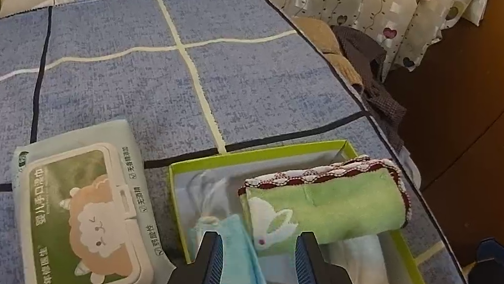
[request] The green towel @ (357, 197) — how wide is it in reality?
[reply] about 5.1 centimeters
